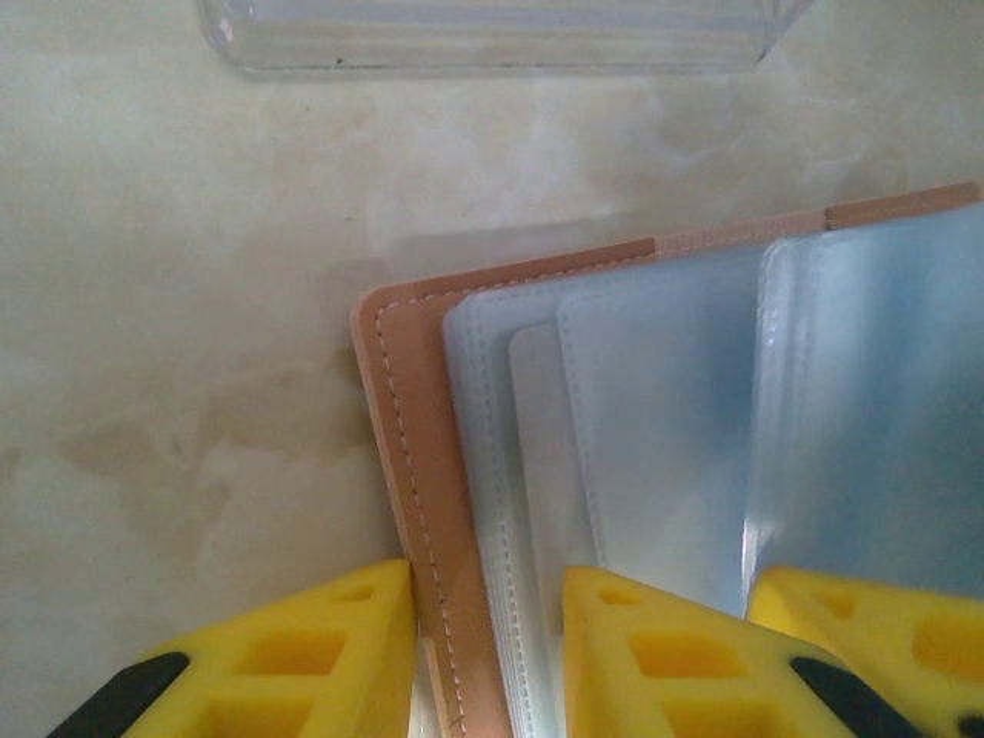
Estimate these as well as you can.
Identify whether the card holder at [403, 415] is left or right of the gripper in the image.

I'm going with left.

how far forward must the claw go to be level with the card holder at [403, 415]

Around 0.9 centimeters forward.

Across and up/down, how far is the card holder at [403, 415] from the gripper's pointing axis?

Move the gripper 1.3 centimeters left and 2.7 centimeters up.

